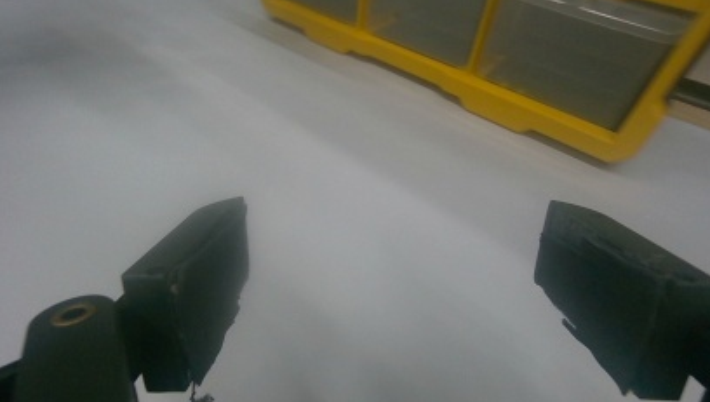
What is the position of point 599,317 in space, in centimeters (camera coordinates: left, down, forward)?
(-4.8, 2.3, 7.4)

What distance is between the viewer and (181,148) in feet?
0.87

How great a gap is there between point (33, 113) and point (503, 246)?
0.34 m

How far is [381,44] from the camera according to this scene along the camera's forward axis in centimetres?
35.3

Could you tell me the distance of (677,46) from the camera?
0.720 ft

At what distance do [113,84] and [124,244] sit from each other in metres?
0.18

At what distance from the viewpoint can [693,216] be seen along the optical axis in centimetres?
25.1

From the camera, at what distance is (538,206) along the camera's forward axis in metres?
0.25

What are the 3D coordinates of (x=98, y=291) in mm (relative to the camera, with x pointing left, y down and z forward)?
(127, 45, 186)

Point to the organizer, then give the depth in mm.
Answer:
[545, 89], 288 mm

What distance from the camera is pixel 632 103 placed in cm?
25.4

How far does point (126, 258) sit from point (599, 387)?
24.0 cm

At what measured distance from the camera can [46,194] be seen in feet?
0.74

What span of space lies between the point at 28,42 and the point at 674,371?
49.9 cm

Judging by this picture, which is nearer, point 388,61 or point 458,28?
point 458,28

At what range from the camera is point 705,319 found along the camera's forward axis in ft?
0.20

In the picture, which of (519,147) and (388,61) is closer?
(519,147)

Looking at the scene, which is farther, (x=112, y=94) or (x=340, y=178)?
(x=112, y=94)
